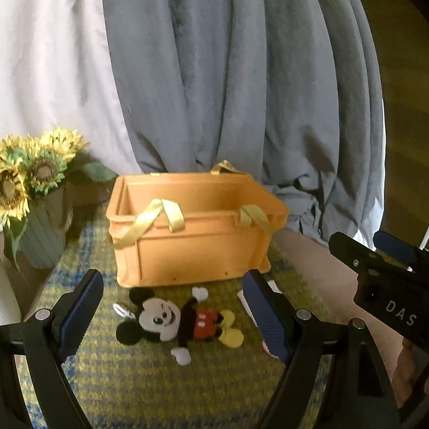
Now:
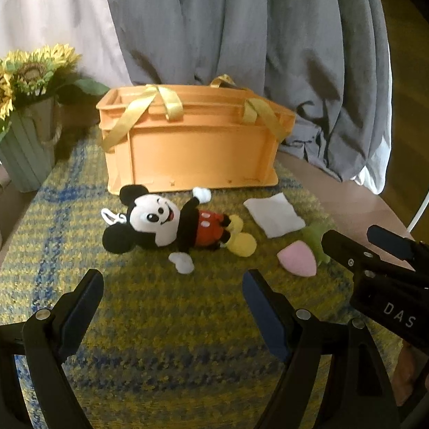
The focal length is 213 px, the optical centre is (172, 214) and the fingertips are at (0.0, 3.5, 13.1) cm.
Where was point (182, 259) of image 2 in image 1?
[182, 354]
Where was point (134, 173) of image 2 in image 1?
[140, 269]
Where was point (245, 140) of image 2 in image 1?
[240, 240]
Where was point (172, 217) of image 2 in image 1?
[174, 319]
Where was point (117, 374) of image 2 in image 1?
out of view
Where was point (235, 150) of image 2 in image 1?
[231, 249]
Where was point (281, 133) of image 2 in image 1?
[274, 230]
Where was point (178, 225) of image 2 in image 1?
[178, 325]
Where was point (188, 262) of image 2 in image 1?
[186, 356]
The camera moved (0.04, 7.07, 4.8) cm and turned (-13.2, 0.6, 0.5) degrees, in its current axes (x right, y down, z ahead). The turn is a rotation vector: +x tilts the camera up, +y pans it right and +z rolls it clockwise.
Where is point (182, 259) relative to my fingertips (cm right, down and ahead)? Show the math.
Same point in image 1: (182, 354)
Lens distortion: too large to triangulate
Depth by eye: about 20.0 cm
Right of the camera = (x - centre x) * depth / focal length = (182 - 172) * 20.0 / 213 = 0.9 cm
Down from the camera = (y - centre y) * depth / focal length = (259 - 214) * 20.0 / 213 = 4.2 cm
Offset = (right, down, depth) - fingertips = (0.9, 4.2, 20.0) - (0.0, 3.5, 13.1) = (0.9, 0.7, 6.9) cm
Between the fingers? no
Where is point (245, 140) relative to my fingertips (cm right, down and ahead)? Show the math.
Same point in image 1: (240, 240)
Lens distortion: too large to triangulate
Depth by eye: about 28.4 cm
Right of the camera: about 10.6 cm
Down from the camera: about -10.7 cm
Offset = (right, down, depth) - fingertips = (10.6, -10.7, 28.4) - (0.0, 3.5, 13.1) = (10.6, -14.2, 15.3) cm
Between the fingers? no
